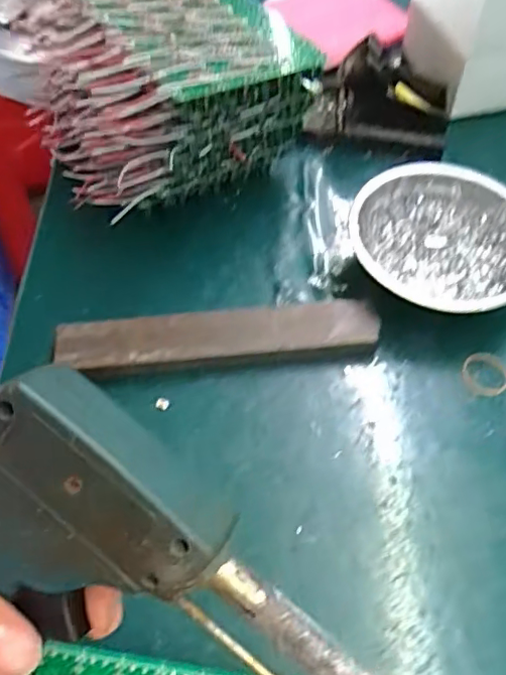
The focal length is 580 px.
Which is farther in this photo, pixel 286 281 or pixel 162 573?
pixel 286 281

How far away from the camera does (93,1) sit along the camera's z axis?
39.9cm

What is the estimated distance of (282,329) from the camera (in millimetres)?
365

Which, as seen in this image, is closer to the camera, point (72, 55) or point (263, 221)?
point (72, 55)

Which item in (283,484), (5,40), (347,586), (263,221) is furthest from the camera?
(5,40)

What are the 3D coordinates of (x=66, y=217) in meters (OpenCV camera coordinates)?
(-0.139, -0.090, 0.443)

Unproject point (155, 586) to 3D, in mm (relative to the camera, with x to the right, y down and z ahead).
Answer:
(-28, 73, 168)

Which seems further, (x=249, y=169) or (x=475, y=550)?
(x=249, y=169)

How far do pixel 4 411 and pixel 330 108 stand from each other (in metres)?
0.423

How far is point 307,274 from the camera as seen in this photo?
411 mm

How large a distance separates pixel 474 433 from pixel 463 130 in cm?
26.4

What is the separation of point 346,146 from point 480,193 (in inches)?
4.63

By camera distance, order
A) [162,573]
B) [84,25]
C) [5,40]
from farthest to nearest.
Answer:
[5,40]
[84,25]
[162,573]

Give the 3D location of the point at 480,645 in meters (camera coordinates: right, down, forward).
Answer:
(0.113, 0.153, 0.277)

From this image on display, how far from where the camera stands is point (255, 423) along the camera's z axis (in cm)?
34.7

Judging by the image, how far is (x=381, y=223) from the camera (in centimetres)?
41.2

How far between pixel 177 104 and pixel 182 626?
0.291m

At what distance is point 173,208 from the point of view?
17.44 inches

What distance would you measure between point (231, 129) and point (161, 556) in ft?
1.007

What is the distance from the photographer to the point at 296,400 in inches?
14.02

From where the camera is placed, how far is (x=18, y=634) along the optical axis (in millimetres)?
180

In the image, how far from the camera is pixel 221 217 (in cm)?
44.1

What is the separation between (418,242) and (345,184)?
3.08 inches
